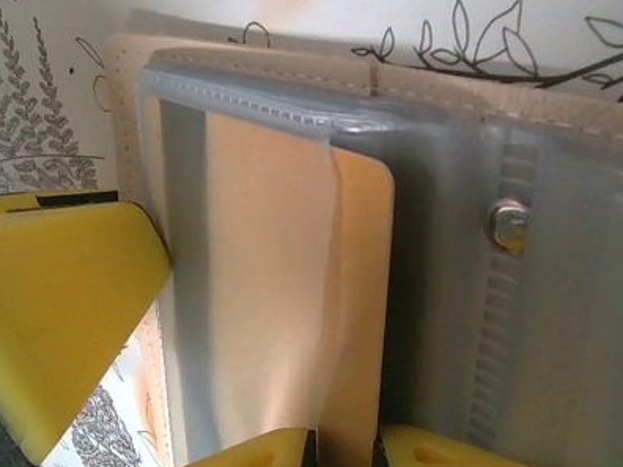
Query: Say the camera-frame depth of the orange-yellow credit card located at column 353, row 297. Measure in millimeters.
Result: 81
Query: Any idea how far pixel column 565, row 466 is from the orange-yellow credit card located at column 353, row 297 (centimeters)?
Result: 3.3
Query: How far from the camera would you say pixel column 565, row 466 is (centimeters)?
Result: 7.2
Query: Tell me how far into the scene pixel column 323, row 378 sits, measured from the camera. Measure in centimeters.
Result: 9.0
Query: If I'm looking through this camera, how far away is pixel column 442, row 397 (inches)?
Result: 3.2
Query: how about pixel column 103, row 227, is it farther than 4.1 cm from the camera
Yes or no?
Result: Yes
